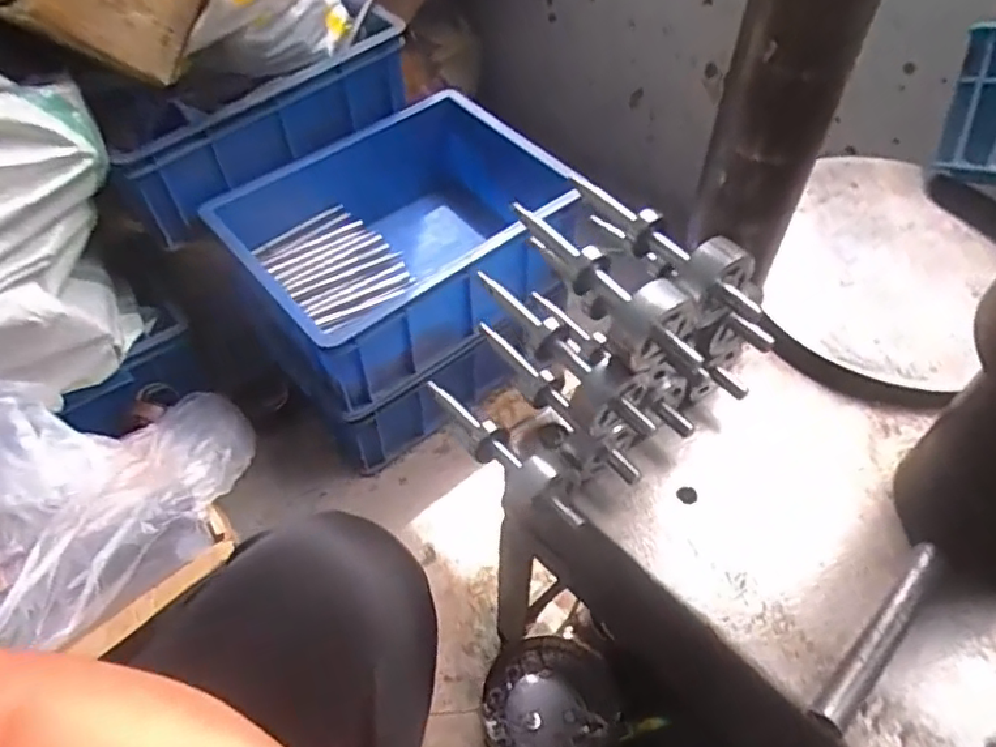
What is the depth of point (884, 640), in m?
0.442
